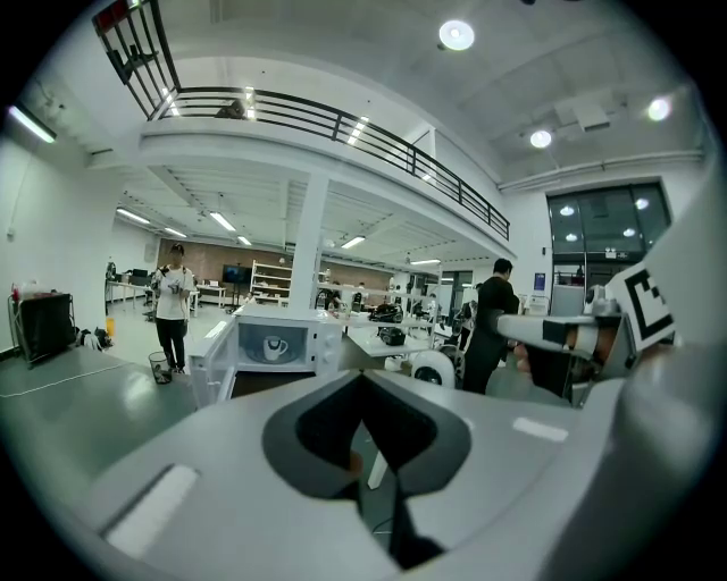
Which one is more in the foreground, the cup at (275,347) or point (249,218)?
Answer:
The cup at (275,347)
Depth ordering question: point (434,186) in front of point (494,242) relative to the camera? Yes or no?
Answer:
Yes
What's the camera's distance to point (427,158), in feet?
Answer:
7.7ft
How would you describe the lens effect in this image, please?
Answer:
Strong fisheye distortion with dark corners.
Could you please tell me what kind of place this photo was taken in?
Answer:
It was taken in a large, white-walled indoor workspace with a railed upper level.
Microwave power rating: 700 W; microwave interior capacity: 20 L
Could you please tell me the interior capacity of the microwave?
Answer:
The microwave's interior capacity is 20 L.
Farther one, point (492,191) or point (465,173)?
Answer:
Point (492,191)
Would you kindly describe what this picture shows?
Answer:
A fisheye view past a dark gripper shows an open white microwave with a white mug inside, with people, tables and shelves in a large room beyond.
